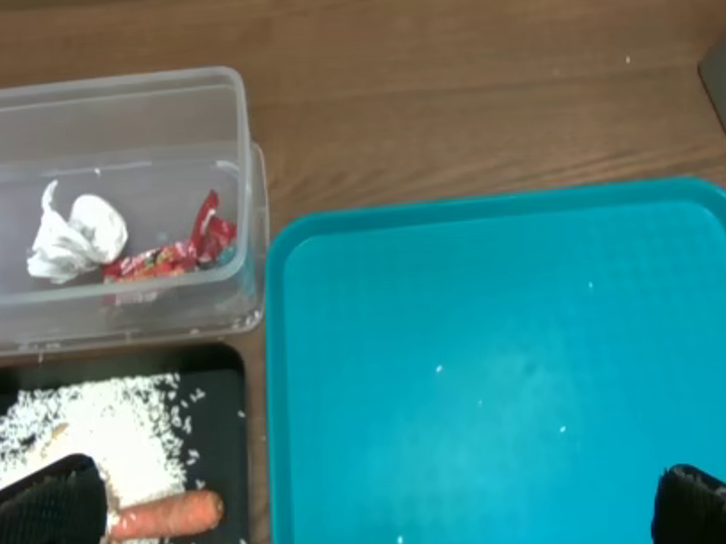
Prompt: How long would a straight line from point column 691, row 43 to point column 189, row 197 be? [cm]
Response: 52.4 cm

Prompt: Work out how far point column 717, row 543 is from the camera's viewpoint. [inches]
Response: 3.0 in

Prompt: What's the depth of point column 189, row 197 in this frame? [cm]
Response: 53.9 cm

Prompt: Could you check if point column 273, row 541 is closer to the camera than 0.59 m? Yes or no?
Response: yes

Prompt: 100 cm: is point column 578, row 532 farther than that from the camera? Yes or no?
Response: no

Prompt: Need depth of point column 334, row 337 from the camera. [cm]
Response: 47.3 cm

